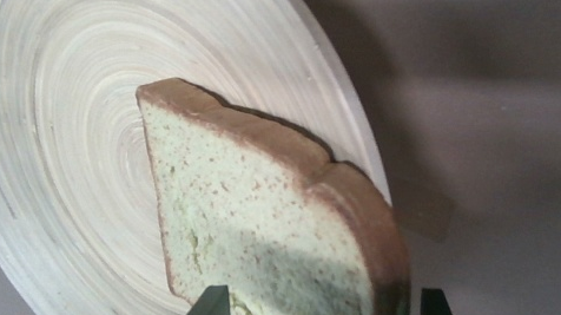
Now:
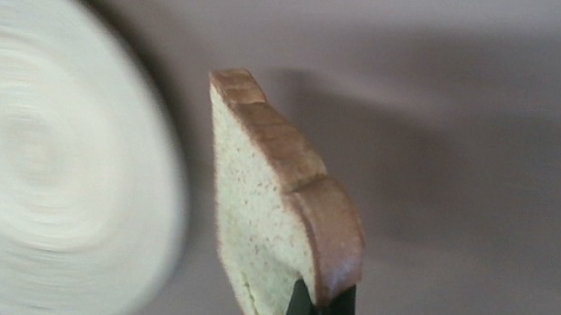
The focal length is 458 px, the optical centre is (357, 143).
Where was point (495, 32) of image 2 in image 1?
out of view
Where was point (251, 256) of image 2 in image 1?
moved
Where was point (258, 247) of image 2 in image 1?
moved
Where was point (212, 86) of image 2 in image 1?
moved
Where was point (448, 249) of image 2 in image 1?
out of view
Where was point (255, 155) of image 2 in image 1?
moved
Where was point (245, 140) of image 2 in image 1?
moved
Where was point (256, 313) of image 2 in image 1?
moved
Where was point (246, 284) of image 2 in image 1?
moved
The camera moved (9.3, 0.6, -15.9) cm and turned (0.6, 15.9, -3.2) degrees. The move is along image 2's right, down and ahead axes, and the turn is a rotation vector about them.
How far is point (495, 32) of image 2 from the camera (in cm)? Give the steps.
Match in image 1: out of view, so can't triangulate
Depth ≈ 28.0 cm
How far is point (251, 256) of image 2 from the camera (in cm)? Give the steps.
Match in image 1: it moved, so can't triangulate
Depth ≈ 18.8 cm
